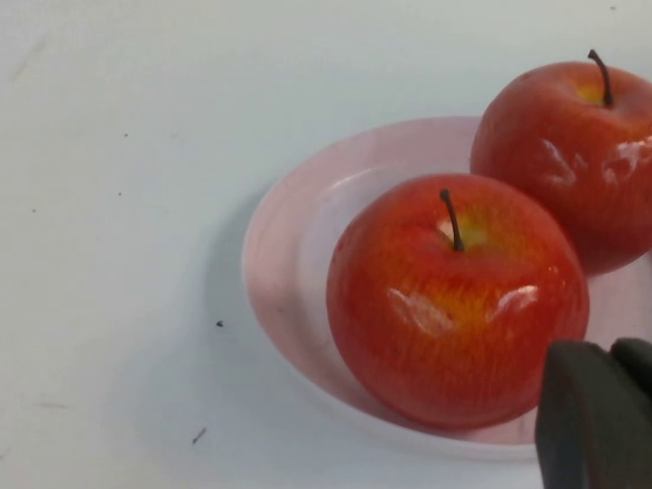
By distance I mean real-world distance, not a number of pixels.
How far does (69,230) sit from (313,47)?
0.662 ft

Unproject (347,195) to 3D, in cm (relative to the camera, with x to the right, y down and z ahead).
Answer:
(1.0, -2.3, 32.6)

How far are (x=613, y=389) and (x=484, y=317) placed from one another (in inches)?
3.74

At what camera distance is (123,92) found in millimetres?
420

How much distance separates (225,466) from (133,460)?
31mm

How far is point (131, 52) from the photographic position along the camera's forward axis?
1.504ft

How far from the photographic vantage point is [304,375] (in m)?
0.234

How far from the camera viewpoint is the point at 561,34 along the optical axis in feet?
1.447

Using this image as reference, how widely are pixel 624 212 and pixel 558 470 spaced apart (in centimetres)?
15.2

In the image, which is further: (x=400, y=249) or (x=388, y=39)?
(x=388, y=39)

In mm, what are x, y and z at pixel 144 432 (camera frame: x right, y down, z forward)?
(-62, 65, 245)

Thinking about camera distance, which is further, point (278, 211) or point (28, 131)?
point (28, 131)

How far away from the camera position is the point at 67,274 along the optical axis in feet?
1.005

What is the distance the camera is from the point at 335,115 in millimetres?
388

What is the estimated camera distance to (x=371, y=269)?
19.7 cm

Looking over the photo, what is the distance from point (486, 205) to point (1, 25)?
42.7 centimetres

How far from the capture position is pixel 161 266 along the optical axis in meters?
0.306

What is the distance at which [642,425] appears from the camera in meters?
0.082

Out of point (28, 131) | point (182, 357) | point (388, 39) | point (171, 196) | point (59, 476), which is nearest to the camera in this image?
point (59, 476)

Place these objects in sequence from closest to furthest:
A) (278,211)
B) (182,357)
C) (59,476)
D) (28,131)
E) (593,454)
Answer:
(593,454)
(59,476)
(182,357)
(278,211)
(28,131)

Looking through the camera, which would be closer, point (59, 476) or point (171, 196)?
point (59, 476)

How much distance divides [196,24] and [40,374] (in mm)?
295

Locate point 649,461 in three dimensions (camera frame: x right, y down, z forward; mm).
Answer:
(33, 22, 73)
